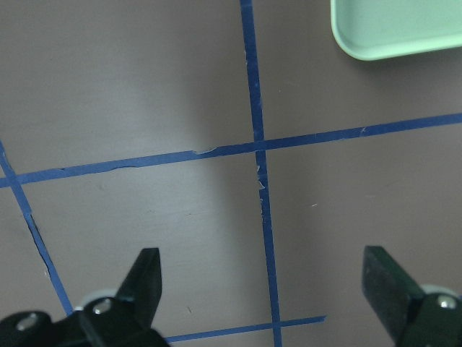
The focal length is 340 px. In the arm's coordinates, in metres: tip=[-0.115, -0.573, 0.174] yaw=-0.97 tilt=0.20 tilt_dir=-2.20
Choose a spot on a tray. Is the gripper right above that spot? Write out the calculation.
Tray: pixel (371, 29)
Spot straight below the gripper: (240, 142)
Gap right in the image ≈ 0.114 m
Gap up in the image ≈ 0.097 m
Image right, in the arm's axes = (cos(yaw), sin(yaw)) = (cos(-0.97), sin(-0.97)) = (0.565, -0.825)
Image up, in the arm's axes = (-sin(yaw), cos(yaw)) = (0.825, 0.565)
Move = gap right × image right + gap up × image up = 0.114 × (0.565, -0.825) + 0.097 × (0.825, 0.565) = (0.144, -0.039) m
Target = tip + move = (-0.115, -0.573) + (0.144, -0.039) = (0.029, -0.612) m
Distance to move = √(0.144² + (-0.039)²) = 0.149 m
Lined up (within 0.02 m)? 0.149 ≥ 0.02, so no
